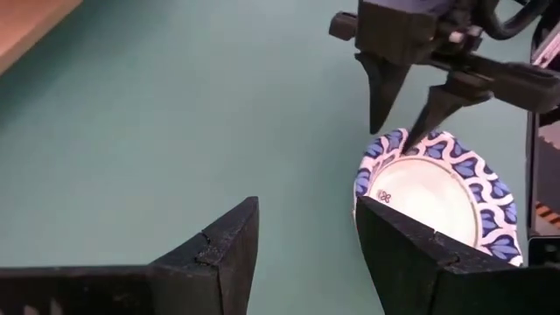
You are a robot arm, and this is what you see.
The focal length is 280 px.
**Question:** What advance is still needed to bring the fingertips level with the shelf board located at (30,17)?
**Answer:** Still 161 mm.

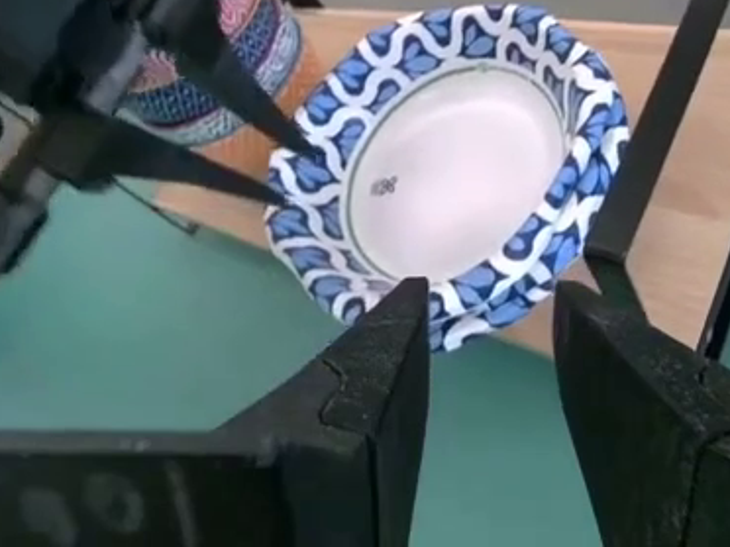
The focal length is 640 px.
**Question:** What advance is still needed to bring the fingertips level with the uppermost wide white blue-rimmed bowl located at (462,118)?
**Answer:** Still 238 mm.

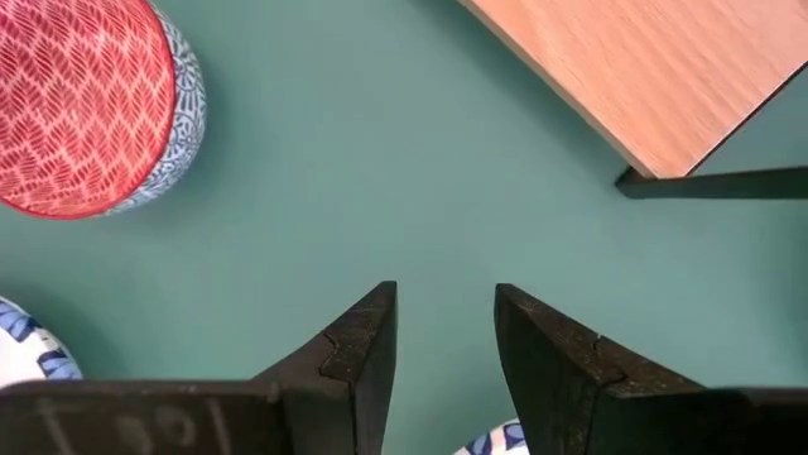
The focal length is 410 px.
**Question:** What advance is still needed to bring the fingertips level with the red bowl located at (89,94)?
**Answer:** Still 153 mm.

